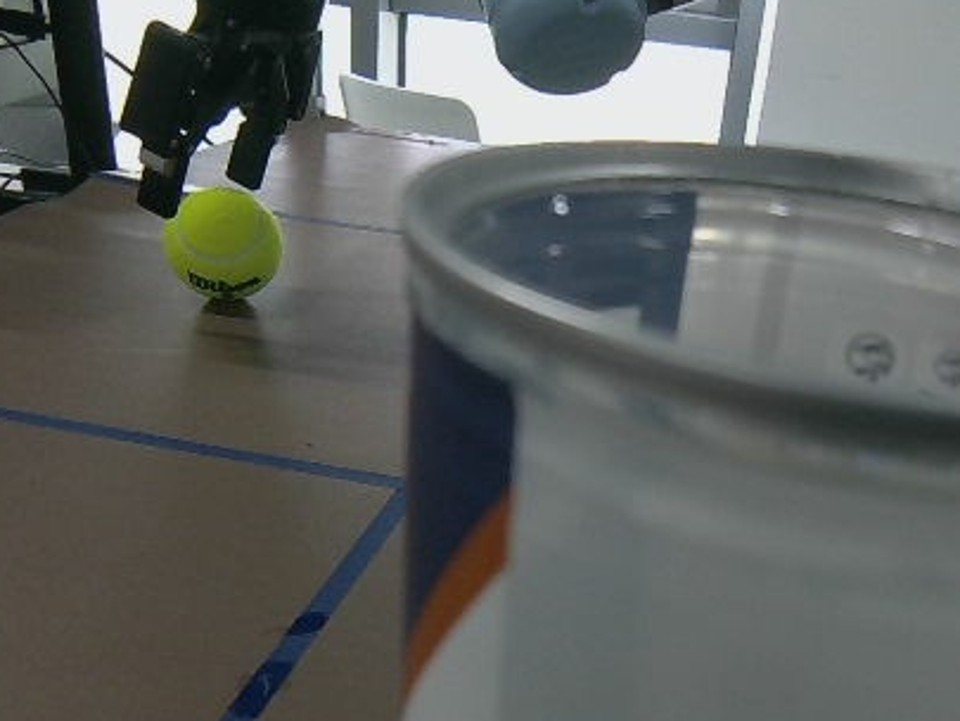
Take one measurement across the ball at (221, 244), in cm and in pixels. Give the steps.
True size: about 6.5 cm
Endpoints: (184, 282), (261, 205)
Size in the image = sqrt((261 - 184)^2 + (282 - 205)^2) = 109 px
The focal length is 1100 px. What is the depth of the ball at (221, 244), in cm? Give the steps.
Distance from the camera = focal length * true size / size in the image = 1100 * 6.5 / 109 = 65.6 cm
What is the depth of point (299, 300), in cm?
69.5
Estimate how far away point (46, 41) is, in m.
0.988
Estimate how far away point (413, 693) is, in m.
0.135
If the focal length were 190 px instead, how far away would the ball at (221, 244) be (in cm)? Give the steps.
Distance from the camera = focal length * true size / size in the image = 190 * 6.5 / 109 = 11.3 cm
